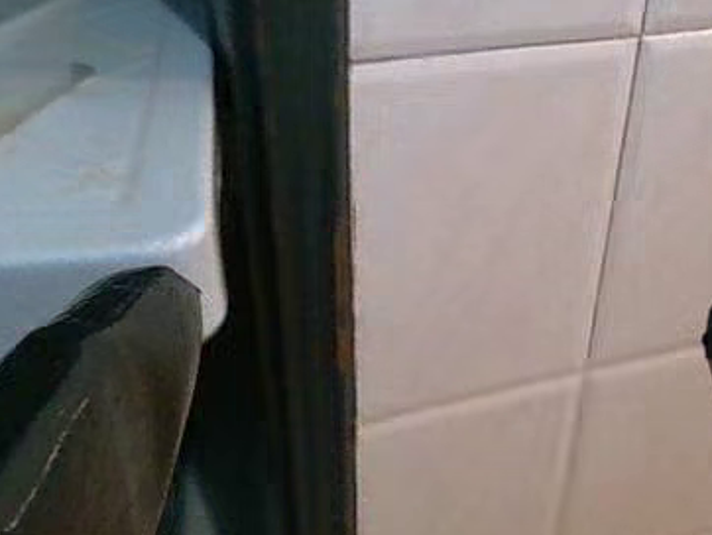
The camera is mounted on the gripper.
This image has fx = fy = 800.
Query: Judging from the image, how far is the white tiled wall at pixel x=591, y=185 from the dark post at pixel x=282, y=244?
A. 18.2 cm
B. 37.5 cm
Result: A. 18.2 cm
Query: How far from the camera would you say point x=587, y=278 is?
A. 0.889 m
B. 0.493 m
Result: B. 0.493 m
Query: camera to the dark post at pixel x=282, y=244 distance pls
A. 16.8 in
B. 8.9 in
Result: A. 16.8 in
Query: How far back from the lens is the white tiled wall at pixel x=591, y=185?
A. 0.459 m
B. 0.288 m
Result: A. 0.459 m
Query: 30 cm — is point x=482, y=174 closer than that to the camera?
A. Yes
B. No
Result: B. No
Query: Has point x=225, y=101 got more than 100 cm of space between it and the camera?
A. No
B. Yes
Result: A. No
